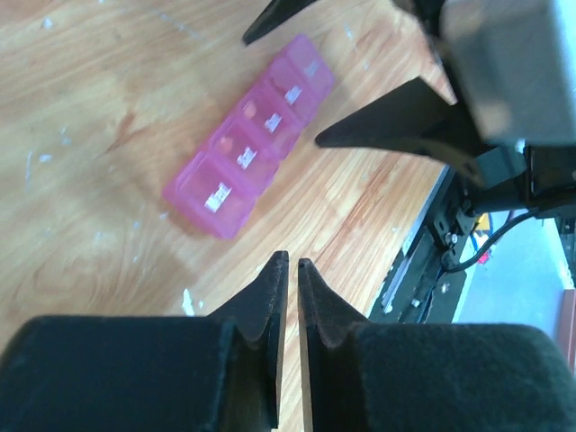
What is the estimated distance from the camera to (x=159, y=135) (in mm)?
179

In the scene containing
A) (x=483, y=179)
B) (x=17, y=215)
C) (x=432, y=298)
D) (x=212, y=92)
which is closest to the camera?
(x=17, y=215)

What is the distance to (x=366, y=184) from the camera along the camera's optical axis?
0.294 meters

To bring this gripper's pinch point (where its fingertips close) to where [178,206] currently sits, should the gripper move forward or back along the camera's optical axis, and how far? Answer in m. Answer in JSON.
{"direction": "forward", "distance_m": 0.020}

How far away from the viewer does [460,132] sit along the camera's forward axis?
16.6 cm

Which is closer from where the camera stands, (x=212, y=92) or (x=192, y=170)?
(x=192, y=170)

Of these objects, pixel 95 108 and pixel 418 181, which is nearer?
pixel 95 108

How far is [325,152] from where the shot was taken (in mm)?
263

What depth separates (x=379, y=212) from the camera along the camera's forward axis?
30.3 centimetres

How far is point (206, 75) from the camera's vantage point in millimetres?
201

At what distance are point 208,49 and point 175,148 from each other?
0.216 ft

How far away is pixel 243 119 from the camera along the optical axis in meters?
0.188

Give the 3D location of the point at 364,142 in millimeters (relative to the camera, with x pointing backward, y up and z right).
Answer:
(-213, 46, 43)

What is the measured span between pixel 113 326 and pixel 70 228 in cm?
13.8

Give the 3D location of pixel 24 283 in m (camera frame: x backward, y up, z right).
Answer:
(-0.136, -0.025, -0.106)

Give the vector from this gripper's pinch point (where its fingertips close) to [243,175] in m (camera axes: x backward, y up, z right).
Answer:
(-0.033, 0.041, -0.025)

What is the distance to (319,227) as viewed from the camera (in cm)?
25.1

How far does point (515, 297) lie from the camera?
522 millimetres

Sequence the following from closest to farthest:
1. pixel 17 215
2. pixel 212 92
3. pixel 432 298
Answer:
pixel 17 215, pixel 212 92, pixel 432 298

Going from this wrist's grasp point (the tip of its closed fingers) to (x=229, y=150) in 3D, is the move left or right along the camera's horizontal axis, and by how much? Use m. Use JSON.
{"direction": "left", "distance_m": 0.032}

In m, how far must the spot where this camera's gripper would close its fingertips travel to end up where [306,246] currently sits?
0.093

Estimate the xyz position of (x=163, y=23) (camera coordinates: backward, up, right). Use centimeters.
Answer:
(-18.5, 10.4, -6.9)

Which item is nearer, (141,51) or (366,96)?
(141,51)

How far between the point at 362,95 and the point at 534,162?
17.7 centimetres

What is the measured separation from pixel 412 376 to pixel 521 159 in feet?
0.504

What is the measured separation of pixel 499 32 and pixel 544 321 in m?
0.706

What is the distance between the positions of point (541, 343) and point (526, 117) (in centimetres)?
6.5
